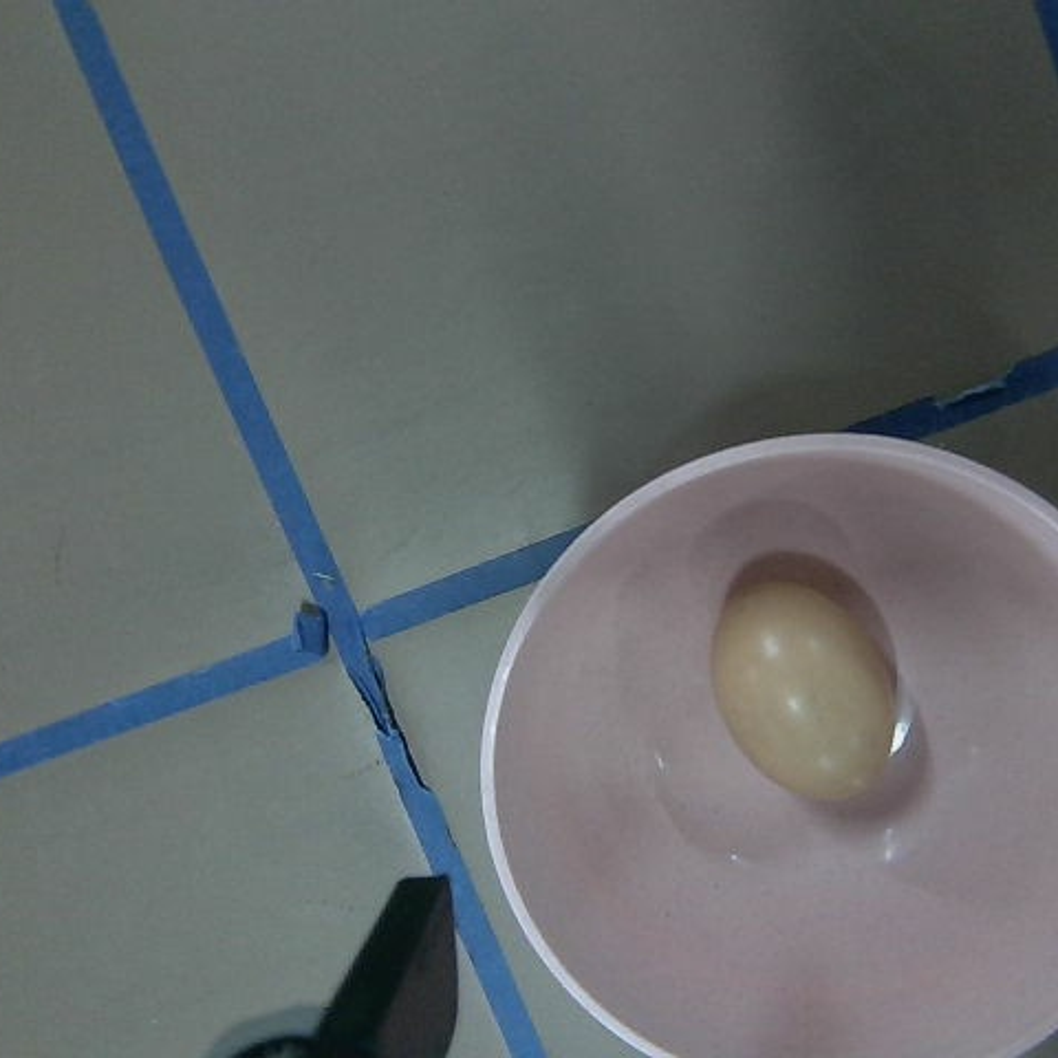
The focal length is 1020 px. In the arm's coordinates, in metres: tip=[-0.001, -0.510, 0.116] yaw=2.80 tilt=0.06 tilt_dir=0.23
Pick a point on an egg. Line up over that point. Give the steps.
Egg: pixel (801, 682)
Where the gripper would land: (748, 715)
Error right in the picture: about 0.013 m
Error up in the picture: about 0.009 m
Picture right, in the arm's axes = (cos(yaw), sin(yaw)) = (cos(2.80), sin(2.80)) = (-0.942, 0.335)
Picture up, in the arm's axes = (-sin(yaw), cos(yaw)) = (-0.335, -0.942)
Move = error right * picture right + error up * picture up = 0.013 * (-0.942, 0.335) + 0.009 * (-0.335, -0.942) = (-0.015, -0.004) m
Target = tip + move = (-0.001, -0.510) + (-0.015, -0.004) = (-0.016, -0.514) m
Length of the move = sqrt((-0.015)^2 + (-0.004)^2) = 0.016 m
Lined up to begin with (within 0.02 m)? 0.016 < 0.02, so yes
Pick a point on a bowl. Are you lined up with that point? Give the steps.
Bowl: pixel (724, 915)
Where the gripper would land: (748, 715)
Error right in the picture: about -0.006 m
Error up in the picture: about -0.057 m
Picture right, in the arm's axes = (cos(yaw), sin(yaw)) = (cos(2.80), sin(2.80)) = (-0.942, 0.335)
Picture up, in the arm's axes = (-sin(yaw), cos(yaw)) = (-0.335, -0.942)
Move = error right * picture right + error up * picture up = -0.006 * (-0.942, 0.335) + (-0.057) * (-0.335, -0.942) = (0.025, 0.052) m
Target = tip + move = (-0.001, -0.510) + (0.025, 0.052) = (0.024, -0.458) m
Length of the move = sqrt(0.025^2 + 0.052^2) = 0.058 m
Lined up (within 0.02 m)? 0.058 >= 0.02, so no
